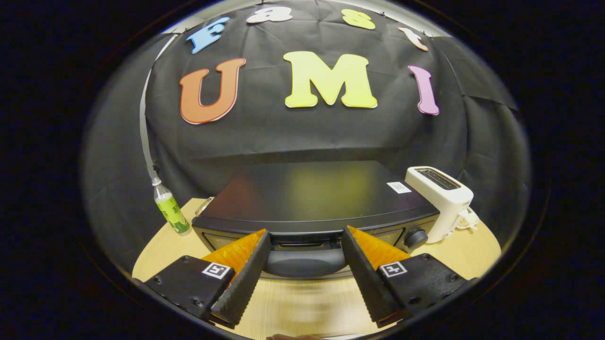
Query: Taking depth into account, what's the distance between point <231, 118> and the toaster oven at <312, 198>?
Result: Around 0.459 m, point to point.
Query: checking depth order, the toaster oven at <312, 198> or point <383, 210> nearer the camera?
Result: Point <383, 210> is closest.
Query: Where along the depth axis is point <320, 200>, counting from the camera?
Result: The depth is 0.196 m.
